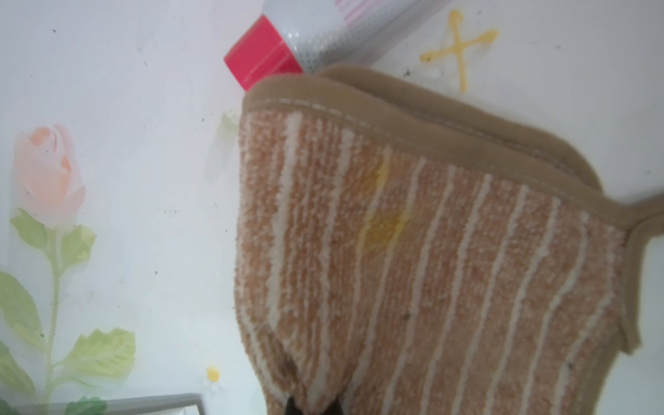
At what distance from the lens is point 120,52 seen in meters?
0.135

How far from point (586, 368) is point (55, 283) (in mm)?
259

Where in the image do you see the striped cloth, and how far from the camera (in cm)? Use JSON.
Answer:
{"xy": [443, 273], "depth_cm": 10.7}

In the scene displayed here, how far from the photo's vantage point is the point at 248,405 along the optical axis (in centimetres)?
15.1

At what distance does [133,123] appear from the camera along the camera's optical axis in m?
0.137

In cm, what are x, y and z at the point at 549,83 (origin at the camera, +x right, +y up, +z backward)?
(8.2, 4.4, -12.0)

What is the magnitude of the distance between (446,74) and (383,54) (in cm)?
2.6

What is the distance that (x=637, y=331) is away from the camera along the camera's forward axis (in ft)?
0.392

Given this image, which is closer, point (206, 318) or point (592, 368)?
point (592, 368)

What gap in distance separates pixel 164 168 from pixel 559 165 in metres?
0.167

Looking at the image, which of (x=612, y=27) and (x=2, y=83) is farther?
(x=2, y=83)

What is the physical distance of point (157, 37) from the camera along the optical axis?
0.434 ft

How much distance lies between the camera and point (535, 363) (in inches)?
4.59

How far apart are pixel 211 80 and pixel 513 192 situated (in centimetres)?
13.1

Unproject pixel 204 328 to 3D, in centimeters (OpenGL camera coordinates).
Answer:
(-6.8, -6.0, -14.8)

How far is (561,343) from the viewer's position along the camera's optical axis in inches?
4.64

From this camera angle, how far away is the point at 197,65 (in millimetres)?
132
